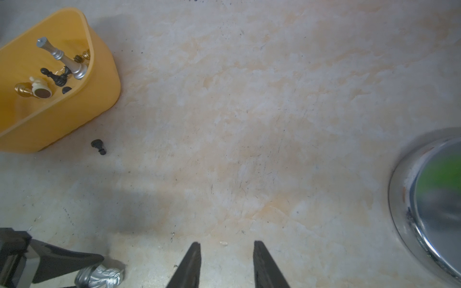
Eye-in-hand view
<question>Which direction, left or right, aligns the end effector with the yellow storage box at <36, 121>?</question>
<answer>left</answer>
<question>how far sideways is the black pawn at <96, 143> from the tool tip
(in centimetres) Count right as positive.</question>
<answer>-21.3</answer>
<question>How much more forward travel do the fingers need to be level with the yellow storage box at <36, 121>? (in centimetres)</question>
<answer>16.1</answer>
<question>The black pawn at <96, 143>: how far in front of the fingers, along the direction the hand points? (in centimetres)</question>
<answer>17.2</answer>
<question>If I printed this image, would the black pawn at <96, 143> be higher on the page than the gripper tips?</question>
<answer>yes</answer>
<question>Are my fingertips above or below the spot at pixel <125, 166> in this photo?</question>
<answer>below</answer>
